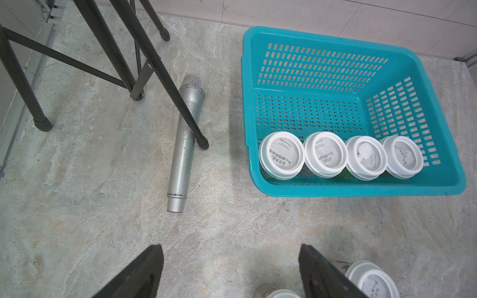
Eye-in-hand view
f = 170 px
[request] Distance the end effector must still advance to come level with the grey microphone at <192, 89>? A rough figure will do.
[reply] Roughly 25 cm
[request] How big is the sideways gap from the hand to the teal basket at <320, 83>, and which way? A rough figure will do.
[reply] Right: 19 cm
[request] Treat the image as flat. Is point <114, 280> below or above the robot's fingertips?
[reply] Below
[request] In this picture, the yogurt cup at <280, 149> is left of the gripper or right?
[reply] Right
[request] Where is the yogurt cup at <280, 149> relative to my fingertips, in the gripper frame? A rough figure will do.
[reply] Right: 7 cm, down: 2 cm and forward: 17 cm
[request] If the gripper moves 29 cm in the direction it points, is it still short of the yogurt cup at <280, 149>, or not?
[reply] No
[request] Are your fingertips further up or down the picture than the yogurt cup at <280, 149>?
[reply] Down
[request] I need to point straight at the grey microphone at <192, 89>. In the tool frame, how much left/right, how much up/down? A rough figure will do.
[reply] Left: 7 cm and up: 5 cm
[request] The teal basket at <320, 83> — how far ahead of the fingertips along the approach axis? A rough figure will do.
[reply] Roughly 33 cm
